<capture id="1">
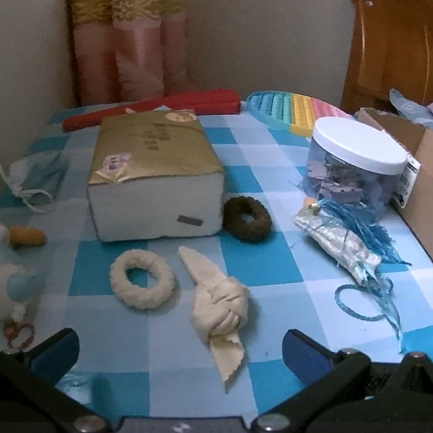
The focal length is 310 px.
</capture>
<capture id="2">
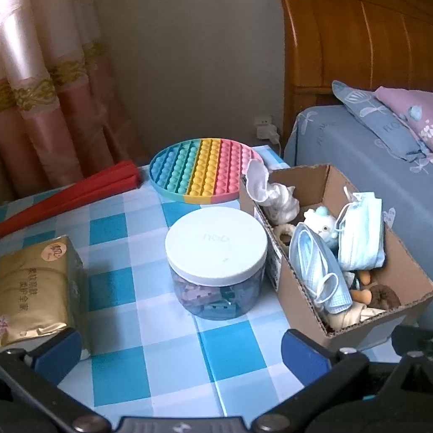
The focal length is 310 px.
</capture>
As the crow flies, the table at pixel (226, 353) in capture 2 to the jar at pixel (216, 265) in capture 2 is 82 millimetres.
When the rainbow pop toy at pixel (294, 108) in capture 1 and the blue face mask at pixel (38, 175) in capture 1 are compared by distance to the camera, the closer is the blue face mask.
